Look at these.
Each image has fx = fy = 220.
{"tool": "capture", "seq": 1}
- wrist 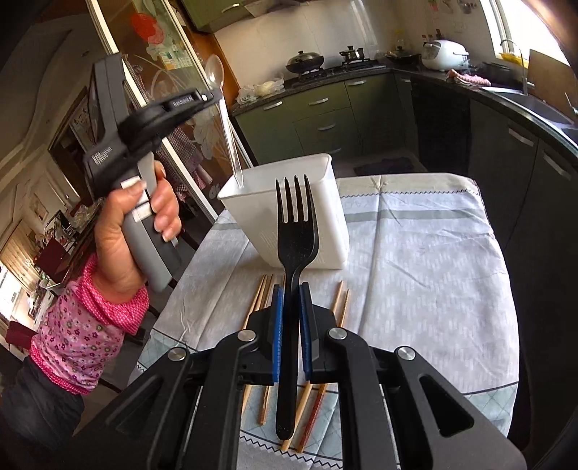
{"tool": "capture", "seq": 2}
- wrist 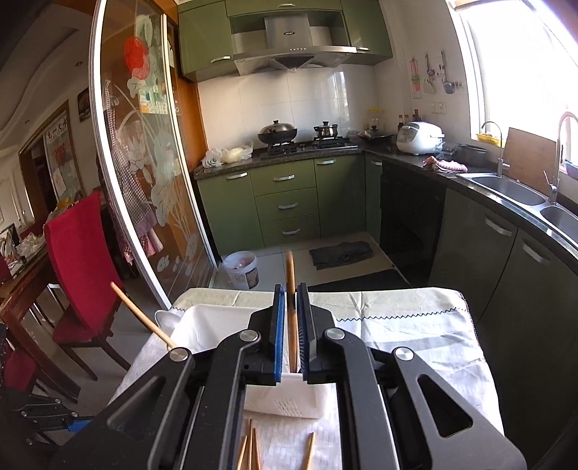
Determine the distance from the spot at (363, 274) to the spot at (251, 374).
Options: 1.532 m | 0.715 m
1.532 m
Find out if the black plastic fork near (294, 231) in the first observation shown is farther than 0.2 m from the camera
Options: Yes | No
No
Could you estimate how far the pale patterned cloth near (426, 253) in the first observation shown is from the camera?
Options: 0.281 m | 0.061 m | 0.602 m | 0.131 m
0.281 m
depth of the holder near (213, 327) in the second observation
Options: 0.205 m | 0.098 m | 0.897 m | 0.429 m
0.205 m
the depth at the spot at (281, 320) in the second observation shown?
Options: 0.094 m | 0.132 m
0.094 m
